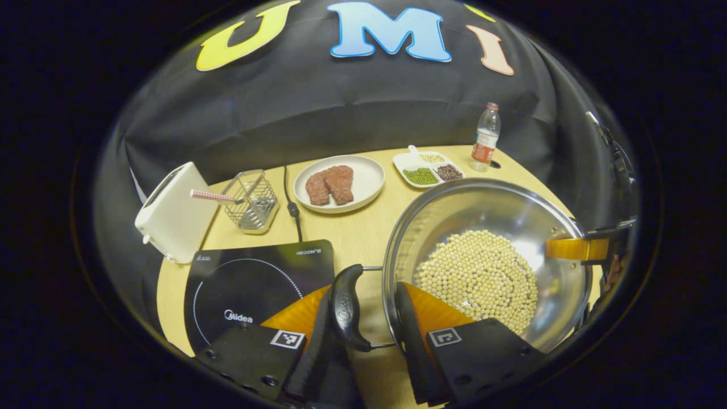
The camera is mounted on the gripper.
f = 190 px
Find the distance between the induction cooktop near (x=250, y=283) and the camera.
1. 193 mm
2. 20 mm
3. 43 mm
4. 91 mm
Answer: 1.
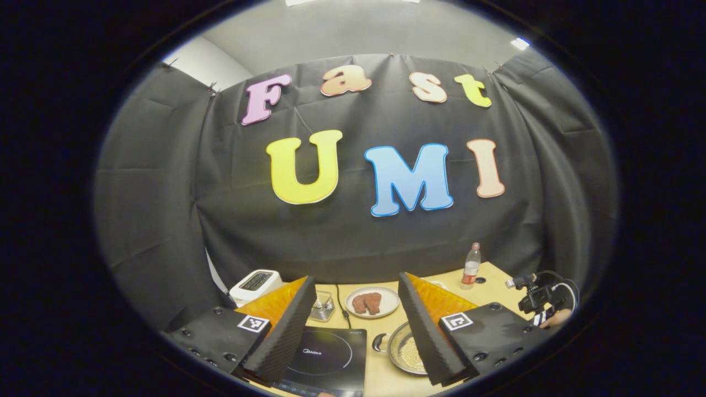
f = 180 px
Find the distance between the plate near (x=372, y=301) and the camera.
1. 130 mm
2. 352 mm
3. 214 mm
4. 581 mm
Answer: 4.
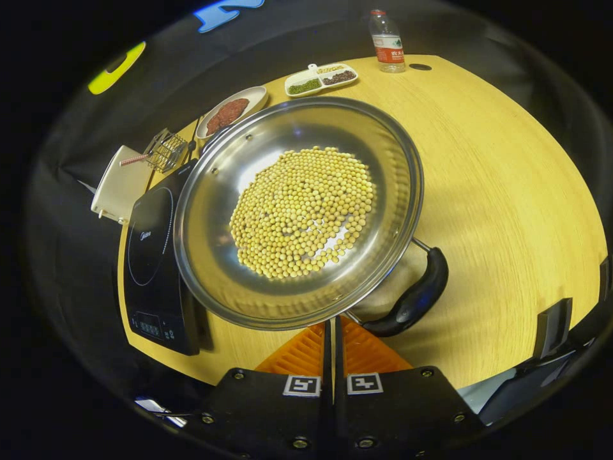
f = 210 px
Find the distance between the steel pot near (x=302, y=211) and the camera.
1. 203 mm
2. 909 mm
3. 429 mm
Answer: 1.
